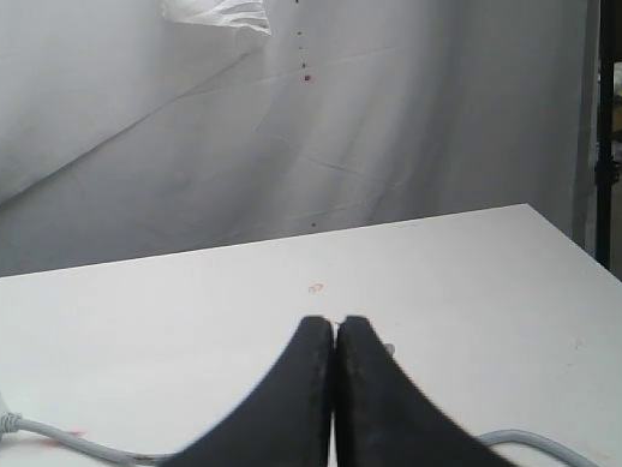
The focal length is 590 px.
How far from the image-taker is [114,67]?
82.3 cm

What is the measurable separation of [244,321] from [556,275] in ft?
0.955

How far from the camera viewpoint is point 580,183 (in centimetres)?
98.5

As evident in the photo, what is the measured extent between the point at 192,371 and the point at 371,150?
21.19 inches

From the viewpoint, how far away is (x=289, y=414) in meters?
0.079

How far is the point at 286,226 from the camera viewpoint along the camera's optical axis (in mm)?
953

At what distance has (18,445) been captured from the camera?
422 millimetres

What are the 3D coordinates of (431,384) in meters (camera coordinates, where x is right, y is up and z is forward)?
(0.088, -0.110, 0.430)

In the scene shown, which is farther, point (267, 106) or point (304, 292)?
point (267, 106)

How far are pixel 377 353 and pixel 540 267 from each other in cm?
51.0

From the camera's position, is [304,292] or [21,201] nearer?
[304,292]

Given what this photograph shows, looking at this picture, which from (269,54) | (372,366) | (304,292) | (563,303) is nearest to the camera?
(372,366)

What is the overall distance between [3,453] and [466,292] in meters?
0.386

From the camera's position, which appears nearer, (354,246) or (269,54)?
(354,246)

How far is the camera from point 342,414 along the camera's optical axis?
3.86 inches

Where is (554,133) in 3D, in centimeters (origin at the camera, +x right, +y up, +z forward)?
(38.9, 15.9, 93.9)

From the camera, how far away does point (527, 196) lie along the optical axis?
979mm

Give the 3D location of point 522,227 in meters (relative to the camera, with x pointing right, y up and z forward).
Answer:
(0.233, 0.007, 0.646)

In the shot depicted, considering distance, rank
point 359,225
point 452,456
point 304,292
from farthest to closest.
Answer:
point 359,225
point 304,292
point 452,456

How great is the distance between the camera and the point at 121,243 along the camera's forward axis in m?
0.927

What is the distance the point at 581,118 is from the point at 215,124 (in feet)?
1.897

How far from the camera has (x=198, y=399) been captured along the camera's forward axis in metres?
0.446

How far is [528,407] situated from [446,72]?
61.0 cm
